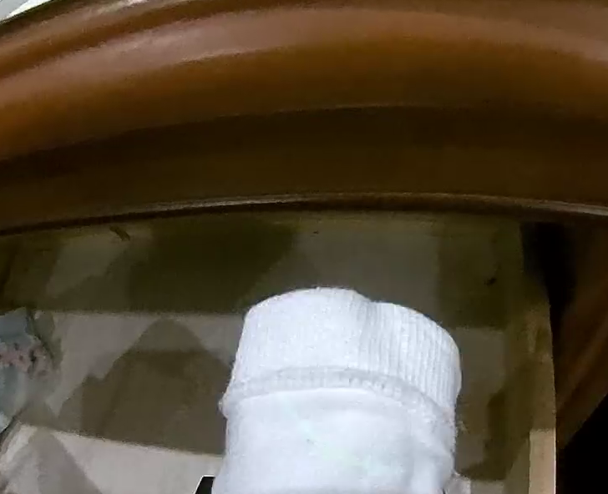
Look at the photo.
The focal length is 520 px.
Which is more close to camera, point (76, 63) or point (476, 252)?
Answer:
point (76, 63)
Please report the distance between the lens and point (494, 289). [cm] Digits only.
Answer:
27.7
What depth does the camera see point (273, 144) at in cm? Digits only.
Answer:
12.9
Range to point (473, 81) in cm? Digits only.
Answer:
7.0
